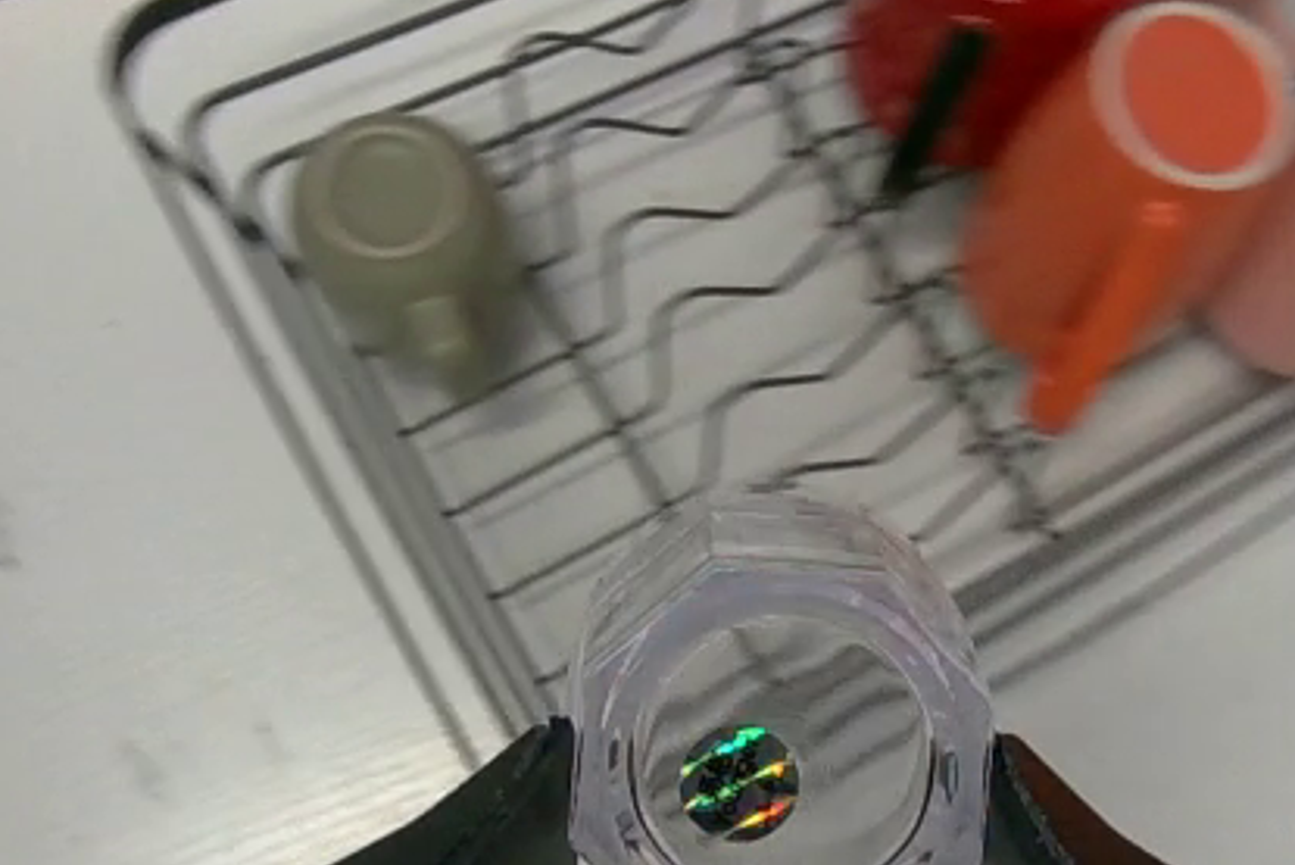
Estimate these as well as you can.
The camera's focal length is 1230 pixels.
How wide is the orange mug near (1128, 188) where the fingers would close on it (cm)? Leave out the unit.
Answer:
7.5
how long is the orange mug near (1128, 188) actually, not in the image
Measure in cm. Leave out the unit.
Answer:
11.9
